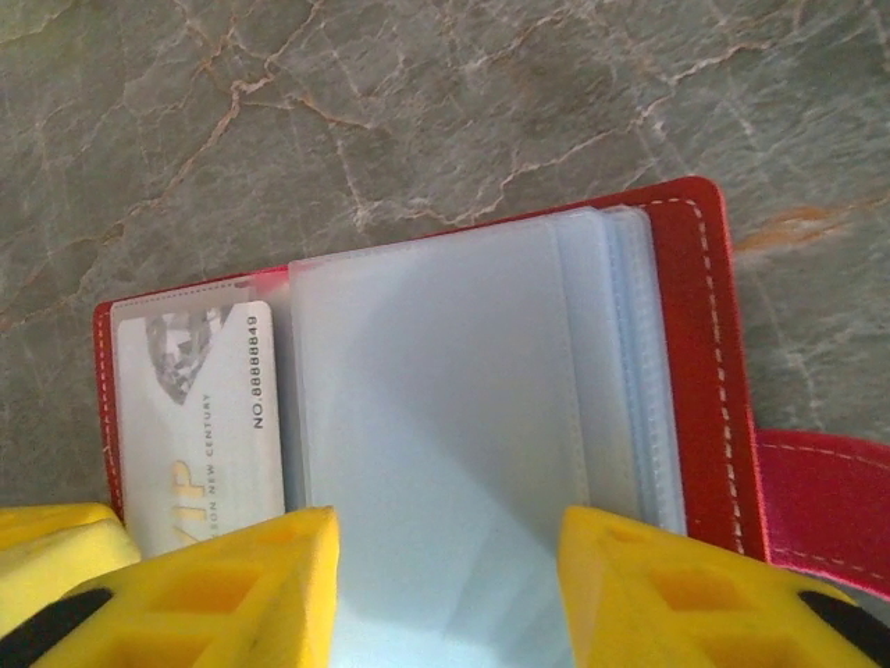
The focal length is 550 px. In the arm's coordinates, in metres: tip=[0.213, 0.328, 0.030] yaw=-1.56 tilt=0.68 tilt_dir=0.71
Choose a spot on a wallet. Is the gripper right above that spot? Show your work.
Wallet: at (563, 337)
Spot straight below the gripper: (460, 528)
Gap right in the image ≈ 0.018 m
Gap up in the image ≈ 0.034 m
Image right, in the arm's axes = (cos(yaw), sin(yaw)) = (cos(-1.56), sin(-1.56)) = (0.011, -1.000)
Image up, in the arm's axes = (-sin(yaw), cos(yaw)) = (1.000, 0.011)
Move = gap right · image right + gap up · image up = 0.018 · (0.011, -1.000) + 0.034 · (1.000, 0.011) = (0.034, -0.018) m
Goal = tip + move = (0.213, 0.328) + (0.034, -0.018) = (0.247, 0.310) m
Length of the move = √(0.034² + (-0.018)²) = 0.038 m
Lined up (within 0.02 m)? 0.038 ≥ 0.02, so no
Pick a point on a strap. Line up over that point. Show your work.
Strap: at (823, 483)
Spot straight below the gripper: (460, 528)
Gap right in the image ≈ 0.056 m
Gap up in the image ≈ 0.010 m
Image right, in the arm's axes = (cos(yaw), sin(yaw)) = (cos(-1.56), sin(-1.56)) = (0.011, -1.000)
Image up, in the arm's axes = (-sin(yaw), cos(yaw)) = (1.000, 0.011)
Move = gap right · image right + gap up · image up = 0.056 · (0.011, -1.000) + 0.010 · (1.000, 0.011) = (0.011, -0.056) m
Goal = tip + move = (0.213, 0.328) + (0.011, -0.056) = (0.224, 0.272) m
Length of the move = √(0.011² + (-0.056)²) = 0.057 m
Lined up to begin with (within 0.02 m)? 0.057 ≥ 0.02, so no
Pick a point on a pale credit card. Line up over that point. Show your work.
Pale credit card: at (196, 369)
Spot straight below the gripper: (460, 528)
Gap right in the image ≈ -0.069 m
Gap up in the image ≈ 0.027 m
Image right, in the arm's axes = (cos(yaw), sin(yaw)) = (cos(-1.56), sin(-1.56)) = (0.011, -1.000)
Image up, in the arm's axes = (-sin(yaw), cos(yaw)) = (1.000, 0.011)
Move = gap right · image right + gap up · image up = -0.069 · (0.011, -1.000) + 0.027 · (1.000, 0.011) = (0.026, 0.069) m
Goal = tip + move = (0.213, 0.328) + (0.026, 0.069) = (0.239, 0.397) m
Length of the move = √(0.026² + 0.069²) = 0.074 m
Lined up to begin with (within 0.02 m)? 0.074 ≥ 0.02, so no
